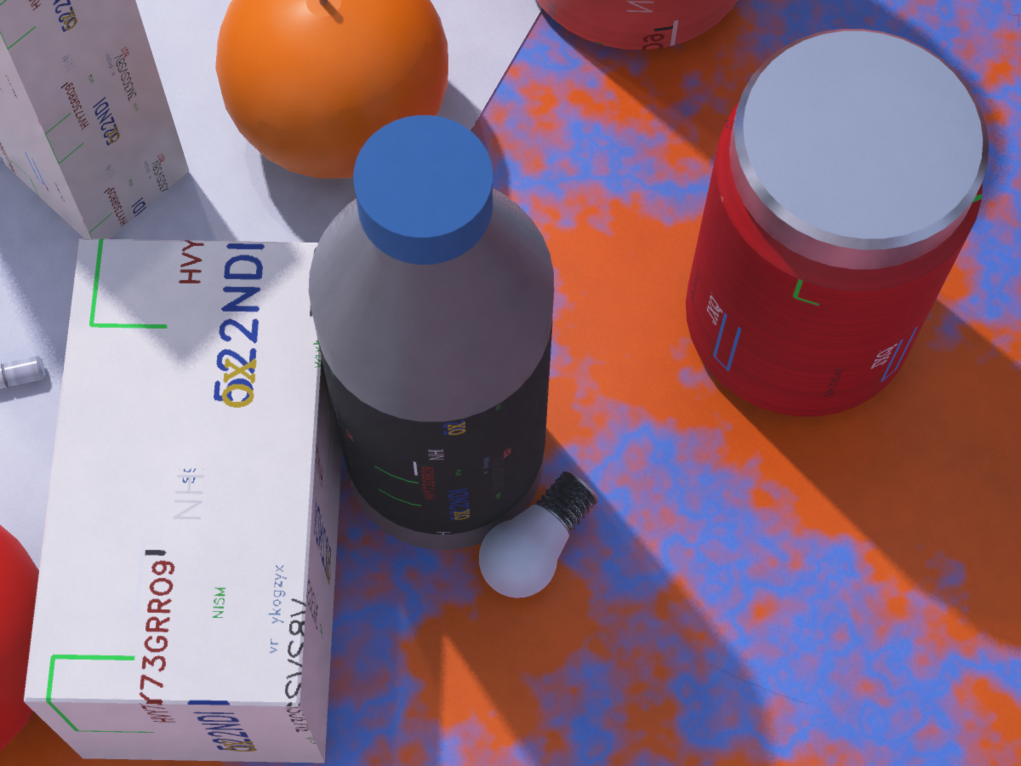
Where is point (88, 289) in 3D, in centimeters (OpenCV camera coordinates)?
(-11.3, -2.5, 49.8)

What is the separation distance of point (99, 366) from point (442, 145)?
0.137 meters

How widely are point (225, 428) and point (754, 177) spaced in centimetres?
15.0

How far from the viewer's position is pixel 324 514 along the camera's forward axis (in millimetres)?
507

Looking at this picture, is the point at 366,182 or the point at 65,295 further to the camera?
the point at 65,295

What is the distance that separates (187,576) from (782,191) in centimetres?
17.8

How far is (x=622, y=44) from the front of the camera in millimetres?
603

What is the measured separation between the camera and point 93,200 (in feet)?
1.836

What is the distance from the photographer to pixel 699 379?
0.567 metres

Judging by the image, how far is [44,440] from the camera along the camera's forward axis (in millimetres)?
558

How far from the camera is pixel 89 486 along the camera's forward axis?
1.563ft

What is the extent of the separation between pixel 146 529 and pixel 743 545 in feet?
0.584

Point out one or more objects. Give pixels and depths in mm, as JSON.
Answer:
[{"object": "bottle", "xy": [435, 336], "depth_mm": 424}, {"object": "bulb", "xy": [534, 539], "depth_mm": 525}]

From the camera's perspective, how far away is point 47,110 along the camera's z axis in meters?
0.509

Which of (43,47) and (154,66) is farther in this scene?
(154,66)

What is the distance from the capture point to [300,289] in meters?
0.498

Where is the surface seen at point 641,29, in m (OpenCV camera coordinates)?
(0.042, -0.113, 0.594)
